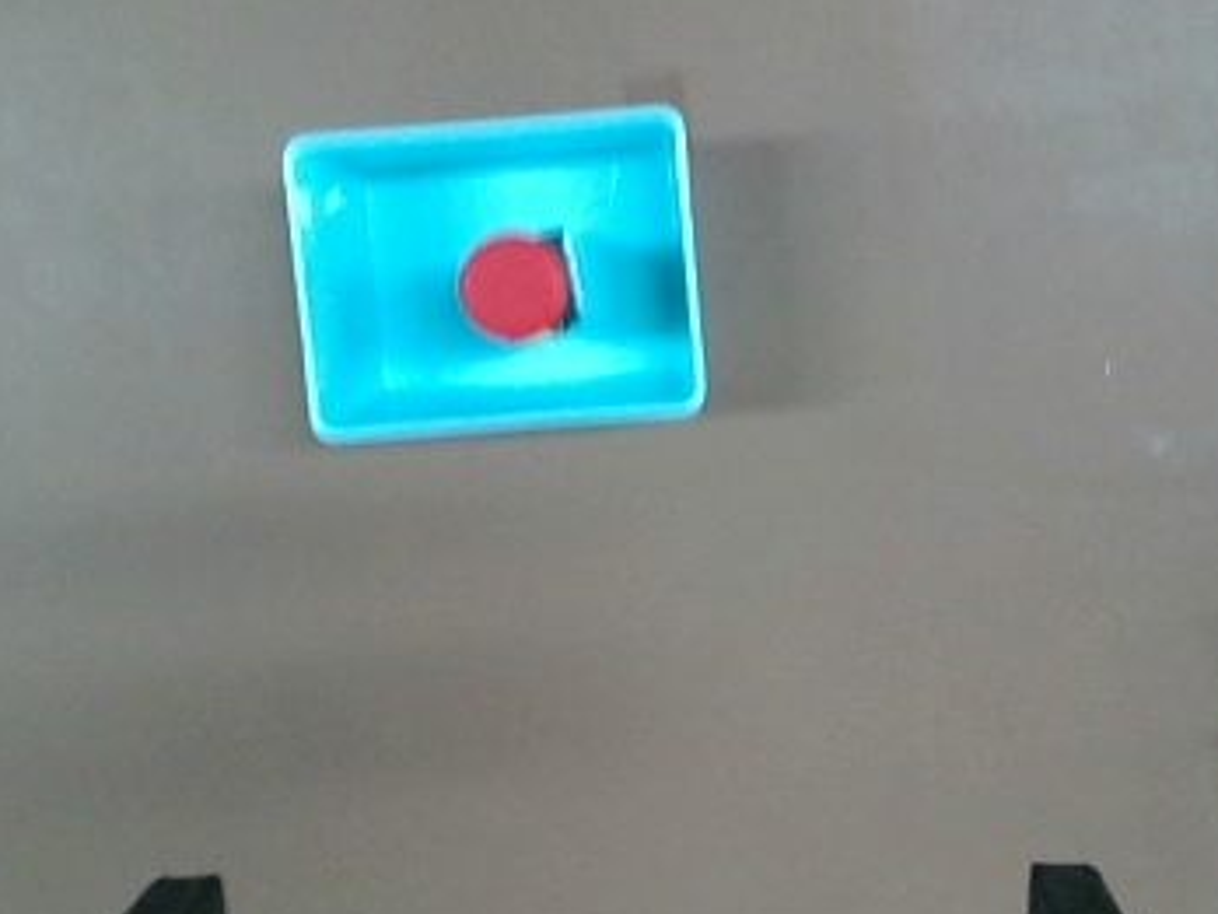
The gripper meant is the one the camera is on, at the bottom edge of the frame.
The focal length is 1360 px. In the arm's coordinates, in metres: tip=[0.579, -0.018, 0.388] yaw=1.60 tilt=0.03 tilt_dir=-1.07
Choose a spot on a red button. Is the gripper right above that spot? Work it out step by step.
Red button: pixel (519, 271)
Where the gripper would land: (724, 441)
Offset right in the picture ≈ -0.070 m
Offset up in the picture ≈ 0.073 m
Picture right, in the arm's axes = (cos(yaw), sin(yaw)) = (cos(1.60), sin(1.60)) = (-0.029, 1.000)
Picture up, in the arm's axes = (-sin(yaw), cos(yaw)) = (-1.000, -0.029)
Move = offset right × picture right + offset up × picture up = -0.070 × (-0.029, 1.000) + 0.073 × (-1.000, -0.029) = (-0.071, -0.072) m
Goal = tip + move = (0.579, -0.018) + (-0.071, -0.072) = (0.508, -0.090) m
Distance to move = √((-0.071)² + (-0.072)²) = 0.101 m
Lined up (within 0.02 m)? 0.101 ≥ 0.02, so no
